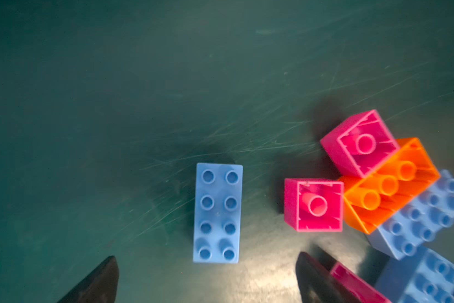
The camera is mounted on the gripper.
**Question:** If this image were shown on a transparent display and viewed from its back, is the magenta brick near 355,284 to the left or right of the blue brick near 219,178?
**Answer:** left

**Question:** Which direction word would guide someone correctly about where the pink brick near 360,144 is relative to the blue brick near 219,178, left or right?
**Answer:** right

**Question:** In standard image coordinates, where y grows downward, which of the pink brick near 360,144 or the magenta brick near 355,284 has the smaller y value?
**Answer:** the pink brick

